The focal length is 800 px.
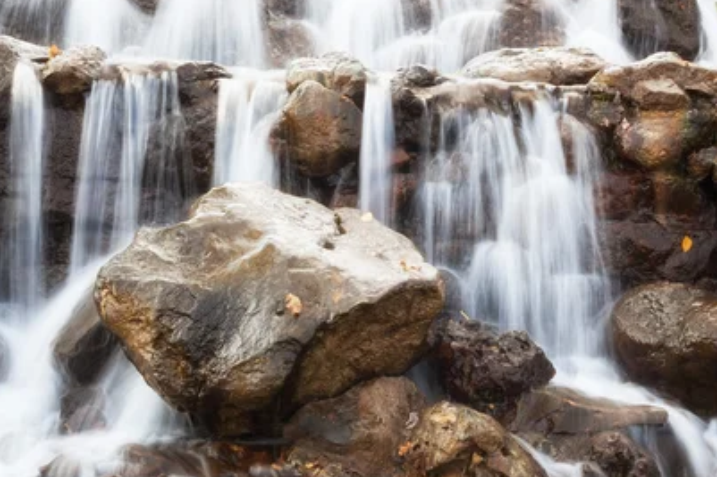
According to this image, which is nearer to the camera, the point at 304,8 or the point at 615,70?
the point at 615,70

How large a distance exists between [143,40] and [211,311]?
637cm

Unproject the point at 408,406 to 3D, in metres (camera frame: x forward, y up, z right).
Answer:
(5.08, -1.06, 0.32)

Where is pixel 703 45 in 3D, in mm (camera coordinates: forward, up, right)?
(10712, 2659, 4754)

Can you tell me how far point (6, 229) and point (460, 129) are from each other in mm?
3923

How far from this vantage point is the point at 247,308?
4.72 m

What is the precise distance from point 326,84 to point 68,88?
2.20m

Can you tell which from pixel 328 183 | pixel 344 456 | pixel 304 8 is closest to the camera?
pixel 344 456

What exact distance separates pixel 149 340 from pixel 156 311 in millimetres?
173

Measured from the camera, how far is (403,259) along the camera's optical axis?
17.2ft

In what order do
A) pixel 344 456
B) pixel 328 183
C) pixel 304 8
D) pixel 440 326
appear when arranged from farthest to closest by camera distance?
pixel 304 8 → pixel 328 183 → pixel 440 326 → pixel 344 456

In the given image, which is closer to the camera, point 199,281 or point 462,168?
point 199,281

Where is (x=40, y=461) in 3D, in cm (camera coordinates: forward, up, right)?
(507, -138, -196)

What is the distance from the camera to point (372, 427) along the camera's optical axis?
192 inches

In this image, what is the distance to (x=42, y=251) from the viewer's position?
6769 millimetres

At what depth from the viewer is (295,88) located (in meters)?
6.70

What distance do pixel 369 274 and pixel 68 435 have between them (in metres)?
2.27

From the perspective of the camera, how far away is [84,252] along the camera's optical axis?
678 cm

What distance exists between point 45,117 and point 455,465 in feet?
15.1

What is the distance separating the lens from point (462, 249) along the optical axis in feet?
21.9

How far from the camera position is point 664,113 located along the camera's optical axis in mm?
6682

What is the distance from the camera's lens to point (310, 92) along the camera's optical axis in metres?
6.48

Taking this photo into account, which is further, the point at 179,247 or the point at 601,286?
the point at 601,286
